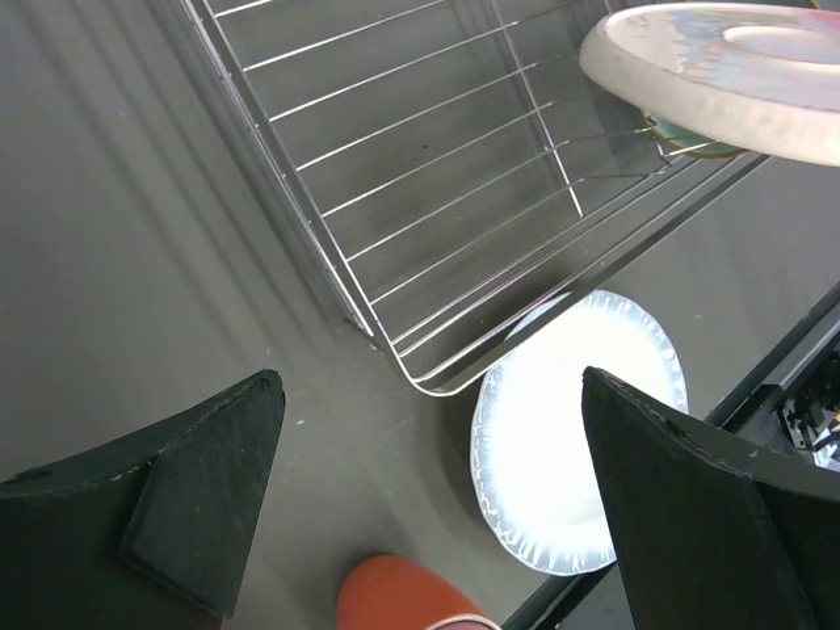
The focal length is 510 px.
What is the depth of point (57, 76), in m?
0.262
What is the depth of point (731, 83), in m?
0.221
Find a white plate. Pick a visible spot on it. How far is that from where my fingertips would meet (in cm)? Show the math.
Where the fingertips would meet: at (430, 382), depth ≈ 14.9 cm
White plate: at (534, 484), depth ≈ 38.7 cm
Forward = object depth − fingertip depth = 38.7 − 14.9 = 23.8 cm
Right of the fingertips ≈ 8.1 cm
Down from the fingertips ≈ 10.9 cm
Straight-line distance = √(forward² + right² + down²) = √(23.8² + 8.1² + 10.9²) = 27.4 cm
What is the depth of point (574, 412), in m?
0.412
